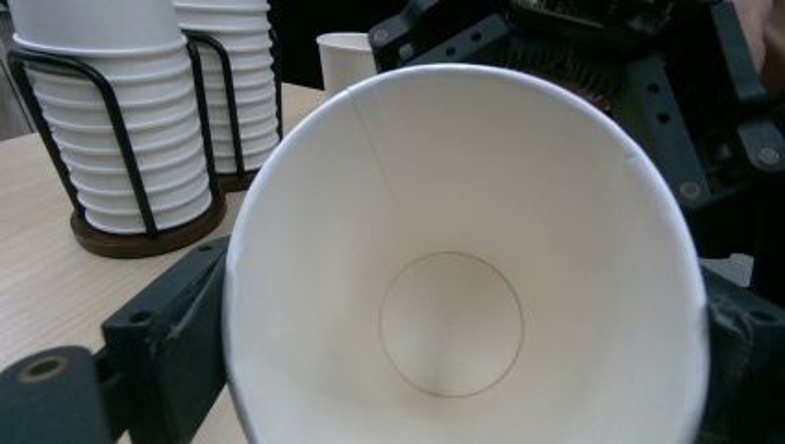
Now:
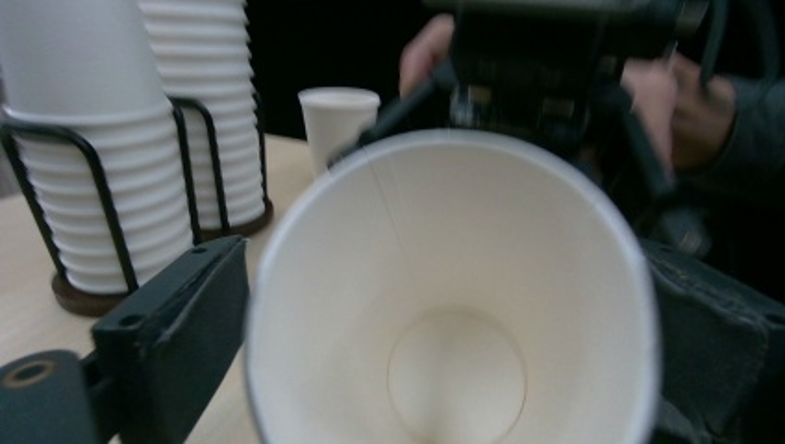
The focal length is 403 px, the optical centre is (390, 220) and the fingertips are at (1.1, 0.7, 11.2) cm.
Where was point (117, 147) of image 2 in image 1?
[132, 82]
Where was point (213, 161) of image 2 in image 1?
[229, 104]
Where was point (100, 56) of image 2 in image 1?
out of view
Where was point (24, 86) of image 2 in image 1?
[31, 12]
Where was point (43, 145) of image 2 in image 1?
[55, 77]
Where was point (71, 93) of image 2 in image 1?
[81, 21]
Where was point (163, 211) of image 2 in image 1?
[180, 153]
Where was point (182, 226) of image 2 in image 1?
[198, 170]
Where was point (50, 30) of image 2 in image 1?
out of view
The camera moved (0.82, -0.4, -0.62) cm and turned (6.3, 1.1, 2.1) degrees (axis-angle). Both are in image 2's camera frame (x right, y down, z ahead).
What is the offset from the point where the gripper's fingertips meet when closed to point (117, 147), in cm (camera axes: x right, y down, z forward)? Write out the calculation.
Same point in image 1: (132, 82)
Lens distortion: small
Without the rotation = (132, 82) rotated by (-6.3, -1.1, -2.1) degrees = (125, 138)
Parallax in y = 138 − 147 = -9 px, too small to triangulate
Depth ≈ 22.4 cm
Right of the camera ≈ -15.4 cm
Down from the camera ≈ -4.1 cm
Offset = (right, down, depth) − fingertips = (-15.4, -4.1, 22.4) − (1.1, 0.7, 11.2) = (-16.5, -4.8, 11.2) cm
Between the fingers? no
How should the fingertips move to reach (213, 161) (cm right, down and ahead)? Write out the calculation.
Same point in image 1: (229, 104)
Lens distortion: small
Without the rotation = (229, 104) rotated by (-6.3, -1.1, -2.1) degrees = (221, 156)
Parallax in x = 221 − 213 = 8 px, too small to triangulate
Depth ≈ 30.3 cm
Right of the camera = (x − centre x) × depth / focal length = (213 − 390) × 30.3 / 403 = -13.3 cm
Down from the camera = (y − centre y) × depth / focal length = (161 − 220) × 30.3 / 403 = -4.4 cm
Offset = (right, down, depth) − fingertips = (-13.3, -4.4, 30.3) − (1.1, 0.7, 11.2) = (-14.4, -5.1, 19.1) cm
Between the fingers? no
